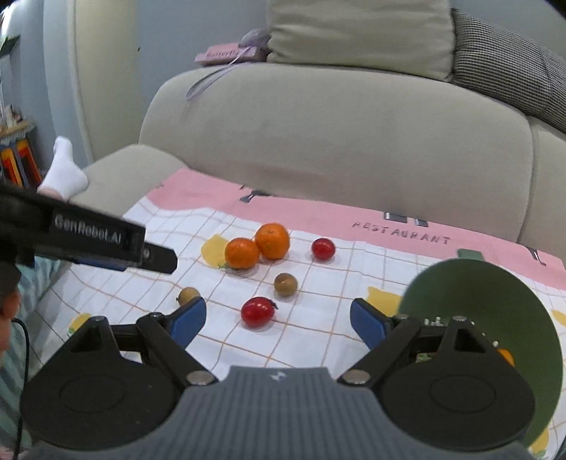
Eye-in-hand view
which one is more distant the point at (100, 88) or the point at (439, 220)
The point at (100, 88)
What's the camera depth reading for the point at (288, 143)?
49.5 cm
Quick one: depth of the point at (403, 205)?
44.6 cm
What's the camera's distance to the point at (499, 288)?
20.5 cm
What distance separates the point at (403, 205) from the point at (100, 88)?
189.4 cm
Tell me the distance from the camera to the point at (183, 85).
57.2 cm
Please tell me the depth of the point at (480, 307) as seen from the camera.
22.5 cm
